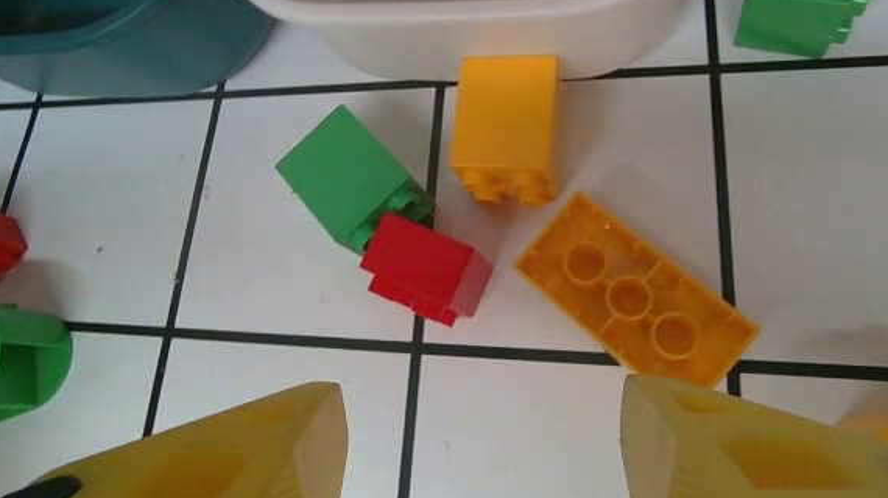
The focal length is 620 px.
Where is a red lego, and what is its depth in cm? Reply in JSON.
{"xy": [424, 268], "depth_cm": 18.4}
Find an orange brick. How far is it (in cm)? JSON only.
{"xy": [507, 125], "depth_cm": 19.2}
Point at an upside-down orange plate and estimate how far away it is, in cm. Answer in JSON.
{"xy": [636, 284], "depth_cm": 17.9}
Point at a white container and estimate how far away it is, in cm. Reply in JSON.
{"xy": [436, 24], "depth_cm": 17.4}
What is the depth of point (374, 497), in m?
0.196
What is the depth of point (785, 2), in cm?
18.7
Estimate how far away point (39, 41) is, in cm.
20.6
